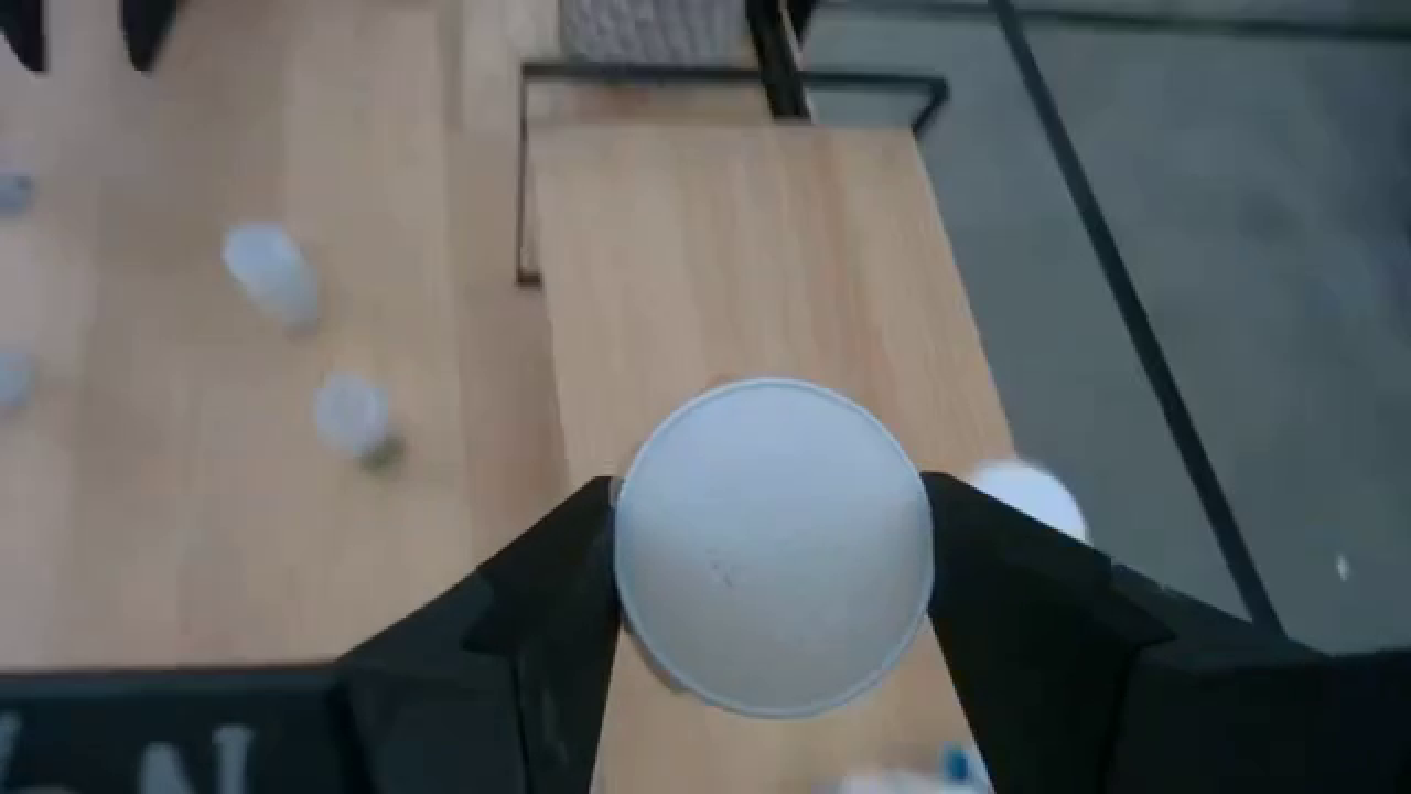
If image x increased to the left instead, would the x of the white bottle at pixel (267, 265) minus the x of the round white cap at pixel (1010, 481) be positive or negative?
=> positive
Does moving the round white cap at pixel (1010, 481) a short way to the left in the image take it farther from the white bottle at pixel (267, 265)?
=> no
Scanning upward from the bottom edge of the image, which of the round white cap at pixel (1010, 481) or the white bottle at pixel (267, 265) do you hit first?
=> the round white cap
